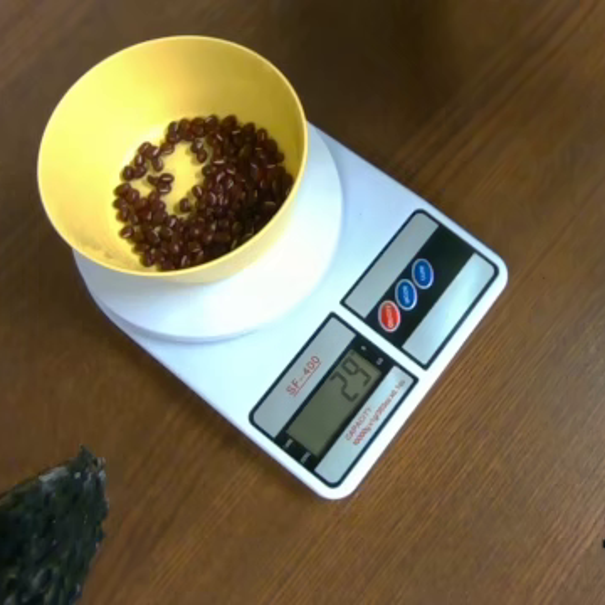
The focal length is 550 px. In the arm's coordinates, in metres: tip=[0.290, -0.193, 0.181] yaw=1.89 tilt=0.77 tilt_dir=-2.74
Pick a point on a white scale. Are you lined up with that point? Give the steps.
White scale: pixel (310, 343)
Going straight down, the gripper lands at: (390, 484)
Offset right in the picture ≈ -0.040 m
Offset up in the picture ≈ 0.067 m
Picture right, in the arm's axes = (cos(yaw), sin(yaw)) = (cos(1.89), sin(1.89)) = (-0.314, 0.949)
Picture up, in the arm's axes = (-sin(yaw), cos(yaw)) = (-0.949, -0.314)
Move = offset right * picture right + offset up * picture up = -0.040 * (-0.314, 0.949) + 0.067 * (-0.949, -0.314) = (-0.051, -0.059) m
Target = tip + move = (0.290, -0.193) + (-0.051, -0.059) = (0.239, -0.252) m
Length of the move = sqrt((-0.051)^2 + (-0.059)^2) = 0.078 m
Lined up (within 0.02 m)? 0.078 >= 0.02, so no
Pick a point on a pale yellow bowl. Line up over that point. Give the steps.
Pale yellow bowl: pixel (187, 76)
Going straight down, the gripper lands at: (390, 484)
Offset right in the picture ≈ -0.098 m
Offset up in the picture ≈ 0.190 m
Picture right, in the arm's axes = (cos(yaw), sin(yaw)) = (cos(1.89), sin(1.89)) = (-0.314, 0.949)
Picture up, in the arm's axes = (-sin(yaw), cos(yaw)) = (-0.949, -0.314)
Move = offset right * picture right + offset up * picture up = -0.098 * (-0.314, 0.949) + 0.190 * (-0.949, -0.314) = (-0.150, -0.153) m
Target = tip + move = (0.290, -0.193) + (-0.150, -0.153) = (0.140, -0.346) m
Length of the move = sqrt((-0.150)^2 + (-0.153)^2) = 0.214 m
Lined up before moving (within 0.02 m)? 0.214 >= 0.02, so no
